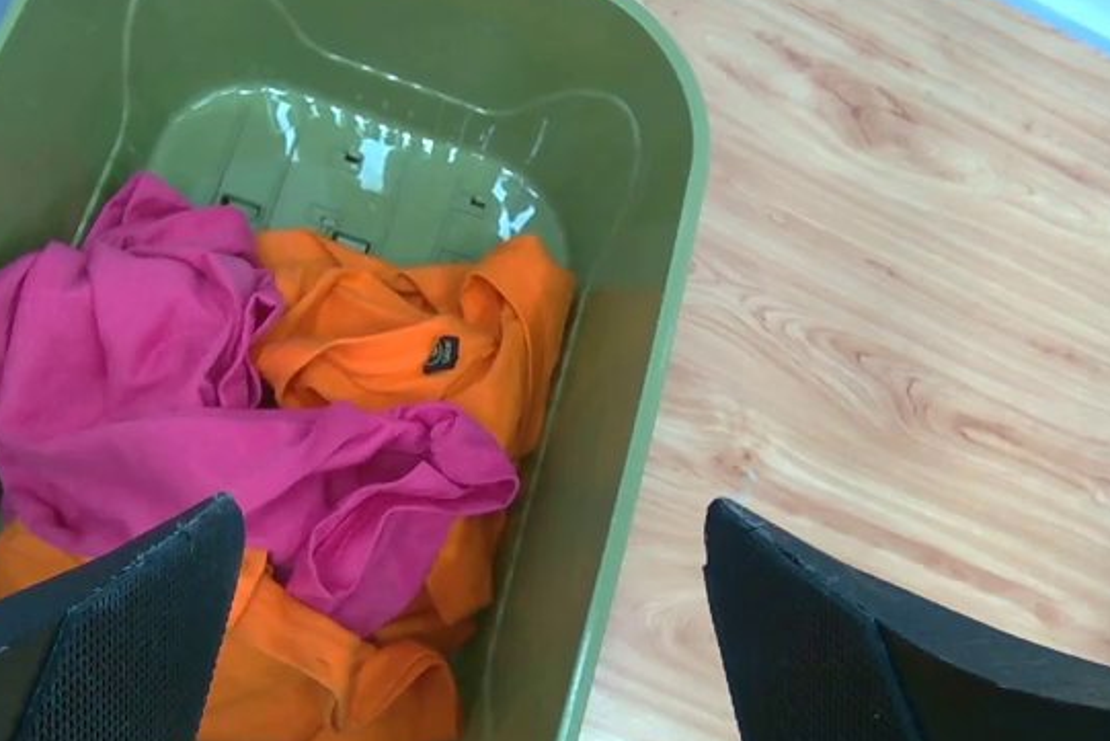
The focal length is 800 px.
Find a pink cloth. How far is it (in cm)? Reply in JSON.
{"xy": [120, 391], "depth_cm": 33.4}
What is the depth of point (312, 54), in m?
0.426
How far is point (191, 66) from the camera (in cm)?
41.8
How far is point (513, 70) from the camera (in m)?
0.397
